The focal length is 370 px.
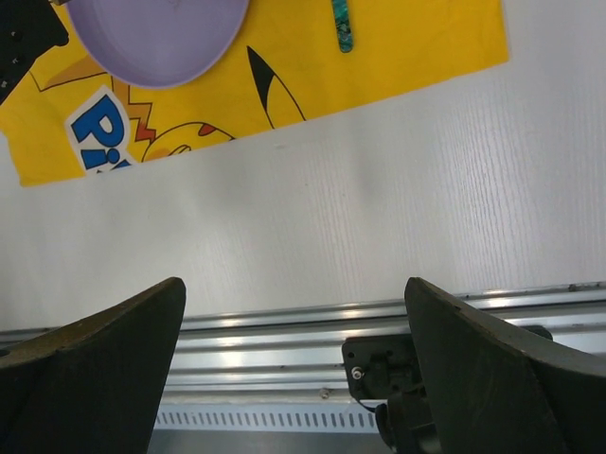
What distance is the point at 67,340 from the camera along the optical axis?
8.2cm

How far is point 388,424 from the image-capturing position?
268 mm

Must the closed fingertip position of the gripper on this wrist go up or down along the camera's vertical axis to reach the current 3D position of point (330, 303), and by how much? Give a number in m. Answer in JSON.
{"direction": "down", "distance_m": 0.058}

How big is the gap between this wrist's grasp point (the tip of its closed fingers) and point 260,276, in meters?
0.267

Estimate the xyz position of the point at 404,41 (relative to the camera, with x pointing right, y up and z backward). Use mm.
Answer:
(89, 165, -320)

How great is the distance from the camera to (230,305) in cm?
43.0

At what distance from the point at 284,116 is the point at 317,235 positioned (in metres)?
0.123

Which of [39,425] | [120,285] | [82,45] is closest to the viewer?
[39,425]

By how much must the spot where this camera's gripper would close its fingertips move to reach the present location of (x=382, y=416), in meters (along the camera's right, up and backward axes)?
(0.065, -0.125, -0.137)

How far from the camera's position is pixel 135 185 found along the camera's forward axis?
1.382 ft

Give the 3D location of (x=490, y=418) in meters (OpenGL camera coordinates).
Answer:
(0.043, -0.043, -0.083)

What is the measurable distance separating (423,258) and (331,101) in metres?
0.175

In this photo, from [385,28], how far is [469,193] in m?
0.164

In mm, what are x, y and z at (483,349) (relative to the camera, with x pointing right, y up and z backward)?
(42, -28, -86)

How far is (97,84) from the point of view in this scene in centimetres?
40.1

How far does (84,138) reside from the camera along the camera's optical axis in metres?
0.421

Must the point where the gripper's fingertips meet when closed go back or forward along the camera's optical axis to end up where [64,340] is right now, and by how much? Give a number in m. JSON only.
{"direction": "back", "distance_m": 0.067}

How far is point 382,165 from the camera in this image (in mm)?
351

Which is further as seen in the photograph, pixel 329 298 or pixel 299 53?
pixel 329 298

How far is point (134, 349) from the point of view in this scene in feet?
0.337

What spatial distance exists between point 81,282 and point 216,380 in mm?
215

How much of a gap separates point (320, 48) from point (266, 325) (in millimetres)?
294

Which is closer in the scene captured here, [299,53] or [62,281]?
[299,53]

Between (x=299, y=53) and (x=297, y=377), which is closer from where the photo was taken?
(x=299, y=53)

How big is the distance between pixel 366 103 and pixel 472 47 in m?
0.097

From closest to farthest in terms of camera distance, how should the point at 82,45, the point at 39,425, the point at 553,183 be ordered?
the point at 39,425 < the point at 553,183 < the point at 82,45

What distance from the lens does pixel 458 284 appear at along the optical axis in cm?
36.1
